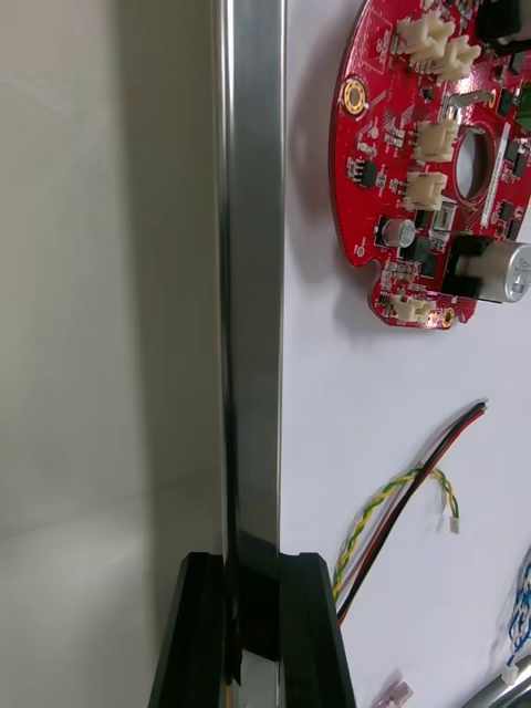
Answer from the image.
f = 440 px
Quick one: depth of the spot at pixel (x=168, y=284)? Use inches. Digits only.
3.7
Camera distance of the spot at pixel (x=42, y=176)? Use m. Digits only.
0.079
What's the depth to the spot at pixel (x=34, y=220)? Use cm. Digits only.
8.0
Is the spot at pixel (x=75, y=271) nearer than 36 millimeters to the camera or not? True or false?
false
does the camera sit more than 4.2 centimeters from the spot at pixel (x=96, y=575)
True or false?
true
